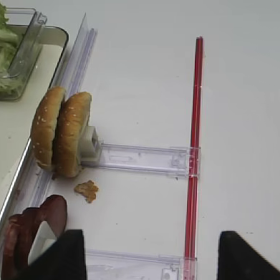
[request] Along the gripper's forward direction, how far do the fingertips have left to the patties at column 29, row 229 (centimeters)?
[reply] 15.5 centimeters
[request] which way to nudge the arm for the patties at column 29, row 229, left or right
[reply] left
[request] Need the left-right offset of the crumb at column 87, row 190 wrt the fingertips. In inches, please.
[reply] left by 2.7 inches
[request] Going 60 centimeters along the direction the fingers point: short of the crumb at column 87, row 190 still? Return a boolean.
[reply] false
